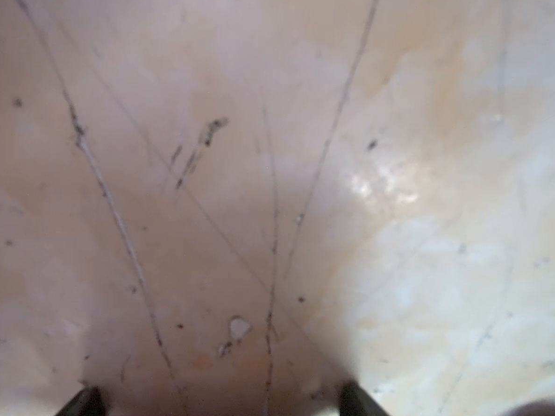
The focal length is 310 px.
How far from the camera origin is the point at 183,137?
0.194 ft

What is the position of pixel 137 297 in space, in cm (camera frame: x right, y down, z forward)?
(-3.5, 2.1, 7.2)

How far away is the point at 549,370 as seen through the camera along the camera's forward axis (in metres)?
0.10

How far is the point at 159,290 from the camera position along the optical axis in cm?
7.2

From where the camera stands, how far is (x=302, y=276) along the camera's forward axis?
7.7cm

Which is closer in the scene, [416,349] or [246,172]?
[246,172]

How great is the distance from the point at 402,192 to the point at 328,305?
1.20 inches

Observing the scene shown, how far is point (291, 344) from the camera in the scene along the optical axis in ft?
0.28

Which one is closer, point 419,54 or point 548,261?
point 419,54

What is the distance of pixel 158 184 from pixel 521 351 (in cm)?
10.6

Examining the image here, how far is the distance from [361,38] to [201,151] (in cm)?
3.3

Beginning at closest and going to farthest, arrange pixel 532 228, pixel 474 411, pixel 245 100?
1. pixel 245 100
2. pixel 532 228
3. pixel 474 411

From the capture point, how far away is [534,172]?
7.5 centimetres

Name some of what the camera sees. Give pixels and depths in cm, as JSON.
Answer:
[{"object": "counter", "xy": [249, 95], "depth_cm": 5.8}]

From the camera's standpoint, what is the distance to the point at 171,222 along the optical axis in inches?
2.59

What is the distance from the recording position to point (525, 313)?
3.64 inches

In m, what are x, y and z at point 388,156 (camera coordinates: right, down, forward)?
(0.021, -0.009, 0.068)
